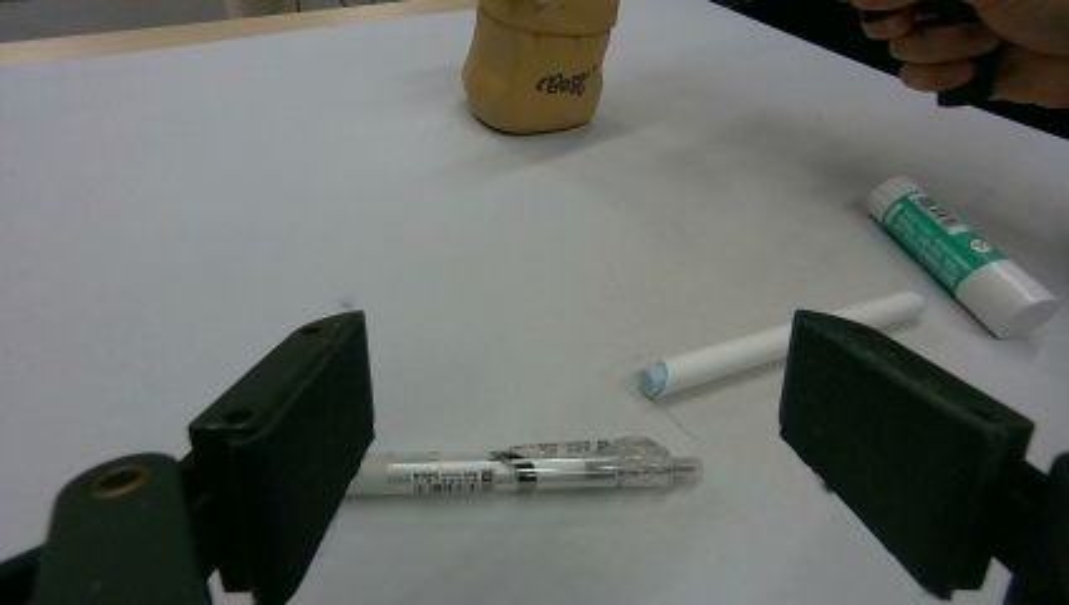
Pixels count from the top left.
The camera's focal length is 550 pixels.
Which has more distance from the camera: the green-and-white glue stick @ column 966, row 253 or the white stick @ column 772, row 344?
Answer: green-and-white glue stick
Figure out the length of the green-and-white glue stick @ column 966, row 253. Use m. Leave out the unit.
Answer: 0.098
